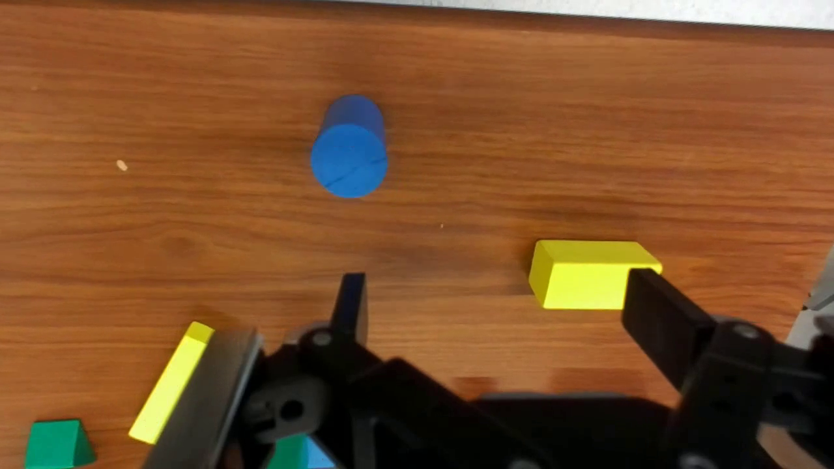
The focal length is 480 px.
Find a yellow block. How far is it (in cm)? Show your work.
Position in the image: (580, 269)
Edges: (595, 241), (595, 309)
Size in the image = 309 - 241 = 68 px
Actual size ≈ 3.9 cm
Depth = focal length · actual size / size in the image = 480 · 3.9 / 68 = 27.5 cm
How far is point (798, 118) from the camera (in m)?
0.256
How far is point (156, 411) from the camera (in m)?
0.296
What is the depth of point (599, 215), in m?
0.274
